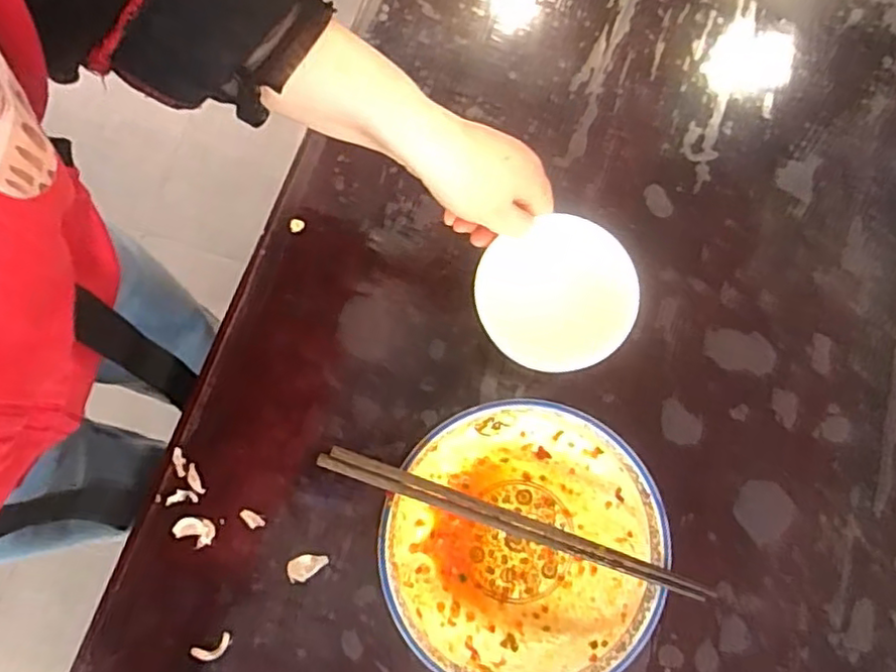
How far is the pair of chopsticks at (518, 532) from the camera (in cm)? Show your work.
Edges: (319, 453), (714, 600)
True span: about 28.6 cm
Span in pixels = sqrt((714 - 319)^2 + (600 - 453)^2) = 421 px
Focal length: about 640 px
Depth = focal length * true span / span in pixels = 640 * 28.6 / 421 = 43.5 cm
